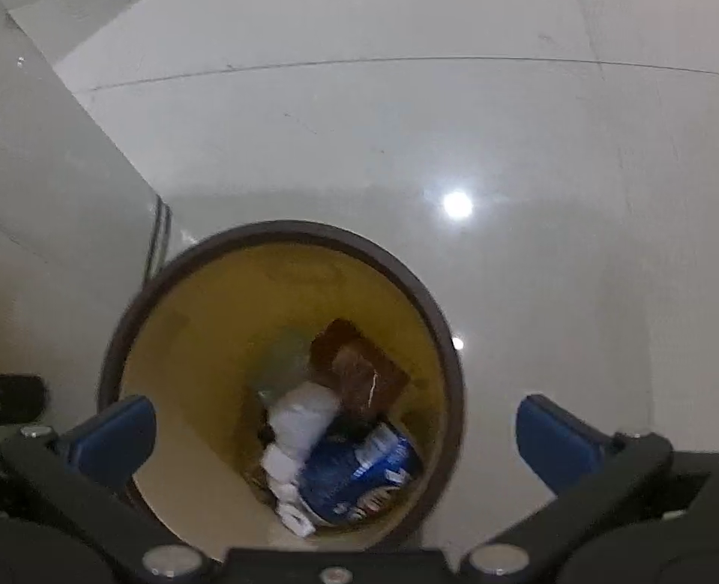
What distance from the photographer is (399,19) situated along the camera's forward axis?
76.7 cm

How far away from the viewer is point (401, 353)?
496 millimetres

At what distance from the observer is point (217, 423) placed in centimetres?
51.6

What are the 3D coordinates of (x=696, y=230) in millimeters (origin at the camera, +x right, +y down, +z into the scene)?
(418, -71, 600)

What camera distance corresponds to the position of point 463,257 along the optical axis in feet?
2.07

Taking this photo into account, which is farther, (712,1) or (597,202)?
(712,1)

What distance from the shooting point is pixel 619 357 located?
56.7 cm

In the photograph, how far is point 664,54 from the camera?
0.69 meters

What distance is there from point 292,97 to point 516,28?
347 millimetres

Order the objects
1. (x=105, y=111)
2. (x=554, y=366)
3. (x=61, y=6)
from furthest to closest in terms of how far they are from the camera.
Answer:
(x=61, y=6) → (x=105, y=111) → (x=554, y=366)

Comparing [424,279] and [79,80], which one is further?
[79,80]

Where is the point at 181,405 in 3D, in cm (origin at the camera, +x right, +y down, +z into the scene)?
(-14.9, 9.7, 44.9)

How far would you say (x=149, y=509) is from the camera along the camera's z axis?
0.995 feet

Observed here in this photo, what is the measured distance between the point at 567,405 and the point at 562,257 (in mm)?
170

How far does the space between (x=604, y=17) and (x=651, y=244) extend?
0.38 metres

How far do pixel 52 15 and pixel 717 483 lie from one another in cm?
123.4

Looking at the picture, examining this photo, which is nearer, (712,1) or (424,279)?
(424,279)

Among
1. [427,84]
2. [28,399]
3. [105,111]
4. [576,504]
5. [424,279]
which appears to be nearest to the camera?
[576,504]

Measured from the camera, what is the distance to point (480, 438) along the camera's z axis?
1.843 feet

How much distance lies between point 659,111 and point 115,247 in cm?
71.6

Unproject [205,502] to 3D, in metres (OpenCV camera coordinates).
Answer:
(-0.122, 0.171, 0.418)

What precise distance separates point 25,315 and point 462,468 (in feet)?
1.46

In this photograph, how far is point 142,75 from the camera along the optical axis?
802 mm
